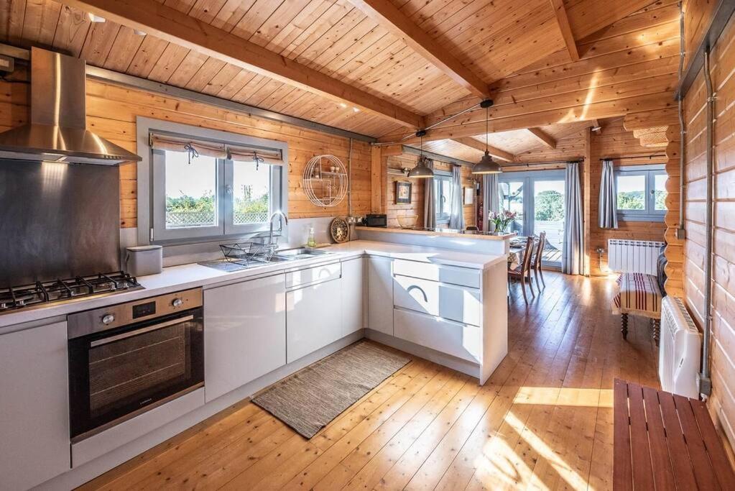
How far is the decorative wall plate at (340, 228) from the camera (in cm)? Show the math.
Endpoints: (339, 217), (339, 243)
Real span ≈ 31.6 cm
Span in pixels = 243 - 217 = 26 px
Focal length ≈ 360 px
Distance from the camera = focal length · real span / span in pixels = 360 · 31.6 / 26 = 437.5 cm
